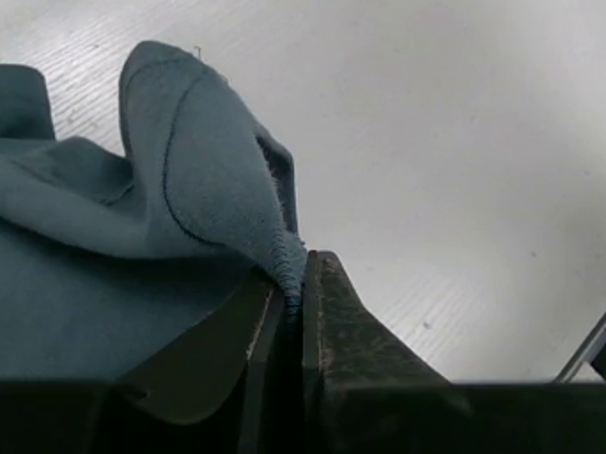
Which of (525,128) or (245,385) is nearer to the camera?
(245,385)

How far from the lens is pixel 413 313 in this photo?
1.532 ft

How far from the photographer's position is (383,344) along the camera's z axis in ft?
0.300

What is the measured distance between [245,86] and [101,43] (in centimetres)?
9.2

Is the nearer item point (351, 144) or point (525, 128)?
point (351, 144)

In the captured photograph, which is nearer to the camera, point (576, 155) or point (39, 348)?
point (39, 348)

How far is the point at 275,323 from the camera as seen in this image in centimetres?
10.4

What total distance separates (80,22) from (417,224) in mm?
254

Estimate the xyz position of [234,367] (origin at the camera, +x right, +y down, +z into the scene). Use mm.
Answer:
(-8, 17, 85)

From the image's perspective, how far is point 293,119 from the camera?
0.458 meters

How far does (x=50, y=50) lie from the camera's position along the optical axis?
408 millimetres

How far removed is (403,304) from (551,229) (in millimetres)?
142

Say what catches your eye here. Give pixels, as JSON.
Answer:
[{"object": "t-shirt", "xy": [20, 231]}]

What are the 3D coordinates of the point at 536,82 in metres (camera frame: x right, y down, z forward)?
(0.185, -0.115, 0.538)

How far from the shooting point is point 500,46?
1.743ft

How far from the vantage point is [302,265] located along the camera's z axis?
0.131 m

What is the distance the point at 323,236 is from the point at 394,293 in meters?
0.062

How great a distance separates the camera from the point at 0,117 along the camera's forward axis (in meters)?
0.363
